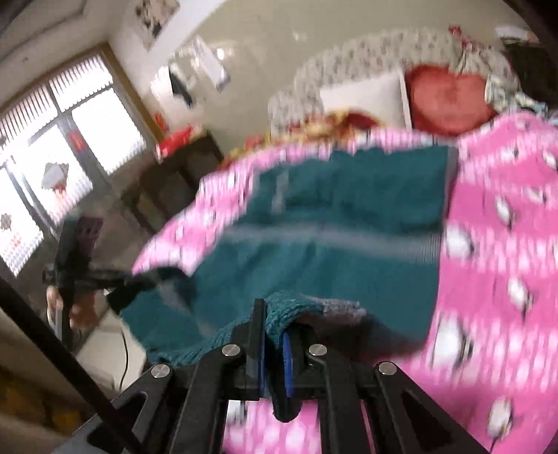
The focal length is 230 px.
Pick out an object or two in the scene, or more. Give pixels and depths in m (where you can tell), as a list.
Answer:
- teal hem (284,305)
- red heart-shaped cushion (447,98)
- blanket (502,250)
- window (51,158)
- dark cabinet (177,183): 2.531 m
- garment (328,220): 0.335 m

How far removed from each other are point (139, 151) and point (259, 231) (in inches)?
102.46

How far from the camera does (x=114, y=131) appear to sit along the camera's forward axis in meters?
1.97

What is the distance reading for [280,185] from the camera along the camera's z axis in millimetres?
447

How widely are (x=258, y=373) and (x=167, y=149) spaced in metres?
2.23

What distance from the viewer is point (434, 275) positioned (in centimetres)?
18.9

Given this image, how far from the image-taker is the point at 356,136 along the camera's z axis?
722mm

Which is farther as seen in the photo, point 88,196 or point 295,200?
point 88,196

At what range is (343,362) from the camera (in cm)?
6.7

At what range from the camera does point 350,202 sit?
32.3cm

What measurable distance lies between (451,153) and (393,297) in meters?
0.21

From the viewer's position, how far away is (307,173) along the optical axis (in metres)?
0.41

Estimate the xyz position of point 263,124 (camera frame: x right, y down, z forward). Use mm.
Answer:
(-113, -804, 1647)

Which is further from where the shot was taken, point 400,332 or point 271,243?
point 271,243

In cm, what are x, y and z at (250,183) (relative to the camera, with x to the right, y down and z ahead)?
(-7.2, -11.3, 57.2)

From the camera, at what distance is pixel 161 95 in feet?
6.30

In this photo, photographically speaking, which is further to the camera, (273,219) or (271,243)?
(273,219)

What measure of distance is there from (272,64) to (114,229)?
2.31m
